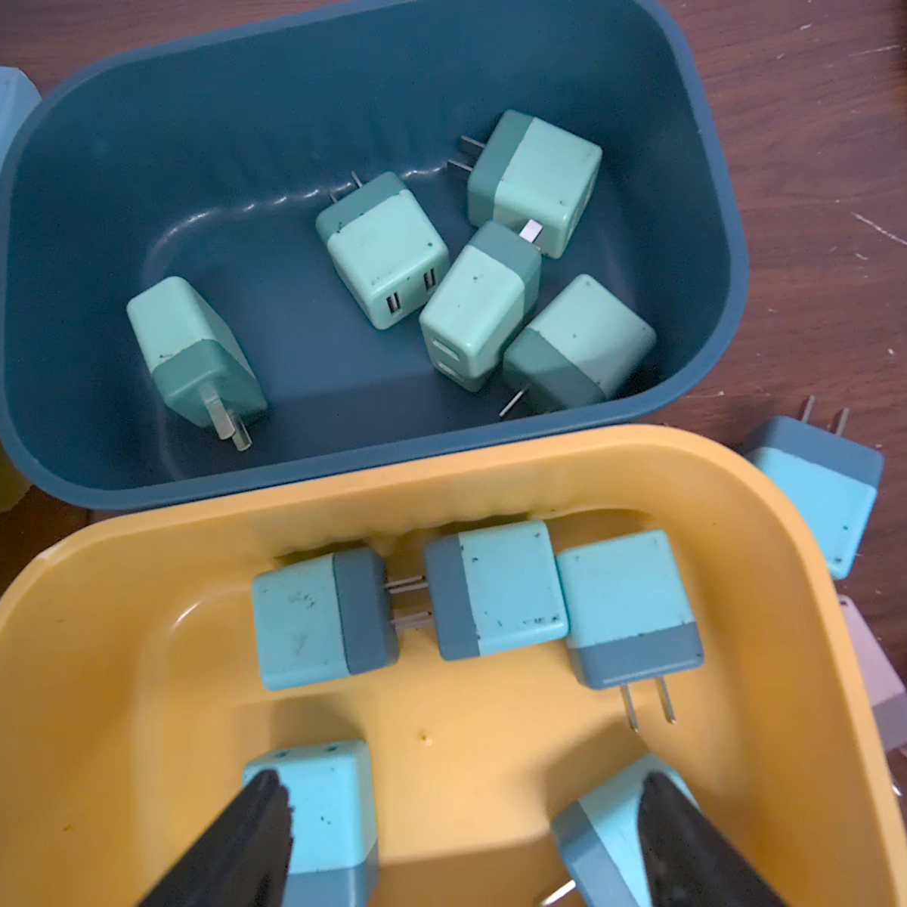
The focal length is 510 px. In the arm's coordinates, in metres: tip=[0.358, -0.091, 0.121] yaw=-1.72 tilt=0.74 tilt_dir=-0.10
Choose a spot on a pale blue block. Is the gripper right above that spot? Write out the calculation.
Pale blue block: at (295, 593)
Going straight down, the gripper lands at: (467, 709)
Gap right in the picture: about -0.060 m
Gap up in the picture: about 0.038 m
Picture right, in the arm's axes = (cos(yaw), sin(yaw)) = (cos(-1.72), sin(-1.72)) = (-0.149, -0.989)
Picture up, in the arm's axes = (-sin(yaw), cos(yaw)) = (0.989, -0.149)
Move = gap right * picture right + gap up * picture up = -0.060 * (-0.149, -0.989) + 0.038 * (0.989, -0.149) = (0.047, 0.054) m
Target = tip + move = (0.358, -0.091) + (0.047, 0.054) = (0.405, -0.037) m
Length of the move = sqrt(0.047^2 + 0.054^2) = 0.072 m
Lined up (within 0.02 m)? 0.072 >= 0.02, so no
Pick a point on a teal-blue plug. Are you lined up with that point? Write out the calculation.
Teal-blue plug: at (824, 470)
Going straight down, the gripper lands at: (467, 709)
Gap right in the picture: about 0.128 m
Gap up in the picture: about 0.077 m
Picture right, in the arm's axes = (cos(yaw), sin(yaw)) = (cos(-1.72), sin(-1.72)) = (-0.149, -0.989)
Picture up, in the arm's axes = (-sin(yaw), cos(yaw)) = (0.989, -0.149)
Move = gap right * picture right + gap up * picture up = 0.128 * (-0.149, -0.989) + 0.077 * (0.989, -0.149) = (0.057, -0.138) m
Target = tip + move = (0.358, -0.091) + (0.057, -0.138) = (0.415, -0.229) m
Length of the move = sqrt(0.057^2 + (-0.138)^2) = 0.149 m
Lined up (within 0.02 m)? 0.149 >= 0.02, so no
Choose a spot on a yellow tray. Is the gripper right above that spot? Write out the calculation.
Yellow tray: at (118, 710)
Going straight down, the gripper lands at: (467, 709)
Gap right in the picture: about -0.131 m
Gap up in the picture: about 0.001 m
Picture right, in the arm's axes = (cos(yaw), sin(yaw)) = (cos(-1.72), sin(-1.72)) = (-0.149, -0.989)
Picture up, in the arm's axes = (-sin(yaw), cos(yaw)) = (0.989, -0.149)
Move = gap right * picture right + gap up * picture up = -0.131 * (-0.149, -0.989) + 0.001 * (0.989, -0.149) = (0.021, 0.129) m
Target = tip + move = (0.358, -0.091) + (0.021, 0.129) = (0.379, 0.038) m
Length of the move = sqrt(0.021^2 + 0.129^2) = 0.131 m
Lined up (within 0.02 m)? 0.131 >= 0.02, so no
